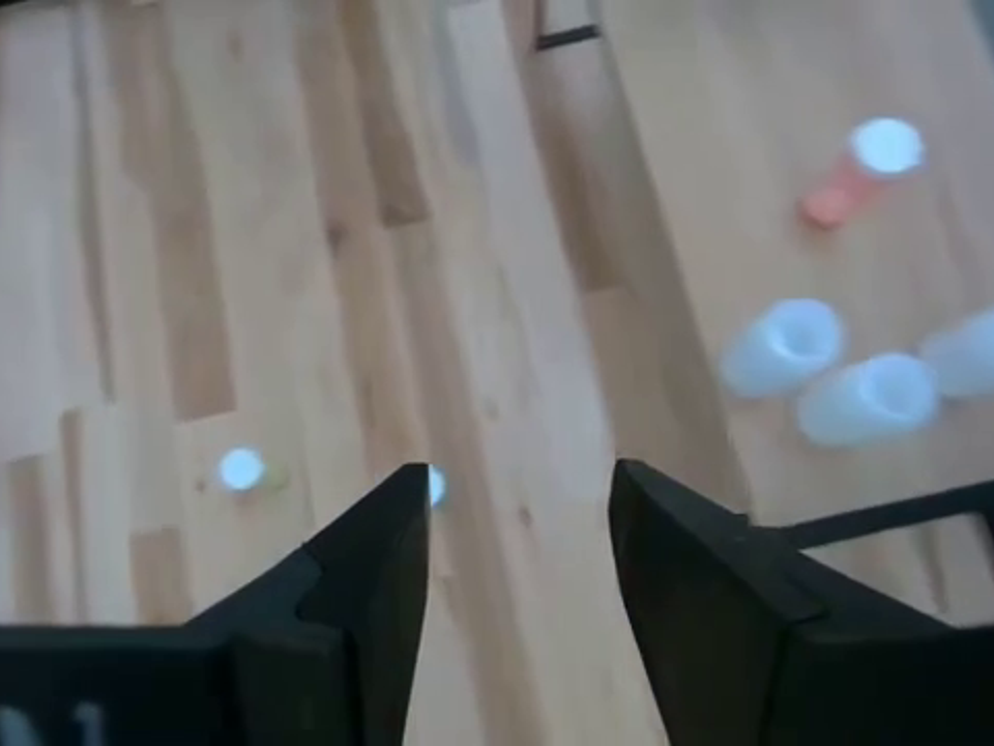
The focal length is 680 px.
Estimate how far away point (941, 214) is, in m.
0.34
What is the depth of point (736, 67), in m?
0.37
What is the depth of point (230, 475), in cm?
42.5
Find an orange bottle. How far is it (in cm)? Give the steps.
Pixel: (885, 152)
Edges: (802, 211), (913, 128)
Size in pixels = sqrt((913 - 802)**2 + (211 - 128)**2) = 139 px
Actual size ~ 6.4 cm
Distance from the camera = focal length * actual size / size in pixels = 680 * 6.4 / 139 = 31.3 cm
